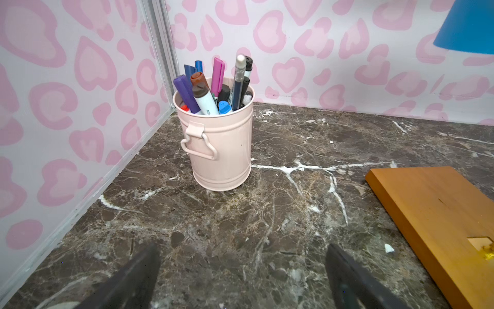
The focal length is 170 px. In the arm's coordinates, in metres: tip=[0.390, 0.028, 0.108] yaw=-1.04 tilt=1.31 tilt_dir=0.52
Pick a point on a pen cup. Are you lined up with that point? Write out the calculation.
Pen cup: at (217, 142)
Where the gripper would land if lowered straight down: (240, 297)
Offset right in the picture ≈ -0.026 m
Offset up in the picture ≈ 0.112 m
Picture right, in the arm's axes = (cos(yaw), sin(yaw)) = (cos(-1.04), sin(-1.04)) = (0.506, -0.862)
Picture up, in the arm's axes = (-sin(yaw), cos(yaw)) = (0.862, 0.506)
Move = offset right * picture right + offset up * picture up = -0.026 * (0.506, -0.862) + 0.112 * (0.862, 0.506) = (0.083, 0.079) m
Target = tip + move = (0.390, 0.028) + (0.083, 0.079) = (0.473, 0.107) m
Length of the move = sqrt(0.083^2 + 0.079^2) = 0.115 m
Lined up (within 0.02 m)? 0.115 >= 0.02, so no
